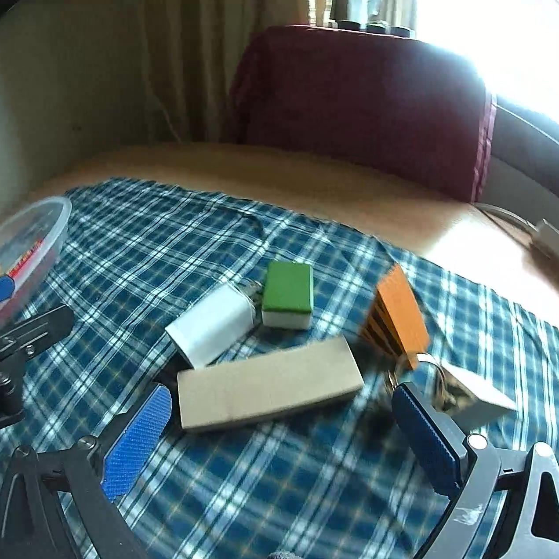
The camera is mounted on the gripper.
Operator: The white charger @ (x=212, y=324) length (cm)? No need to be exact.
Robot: 5 cm, roughly.
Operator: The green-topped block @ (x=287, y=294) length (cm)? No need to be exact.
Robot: 4 cm, roughly.
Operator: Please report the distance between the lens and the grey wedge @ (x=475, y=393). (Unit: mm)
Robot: Roughly 96 mm.
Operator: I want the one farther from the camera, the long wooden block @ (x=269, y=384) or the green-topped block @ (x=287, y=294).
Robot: It would be the green-topped block.
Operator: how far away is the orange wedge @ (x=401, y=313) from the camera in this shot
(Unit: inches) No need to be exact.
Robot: The camera is 6 in from the orange wedge @ (x=401, y=313).
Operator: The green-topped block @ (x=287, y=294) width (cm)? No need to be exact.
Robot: Around 3 cm across.
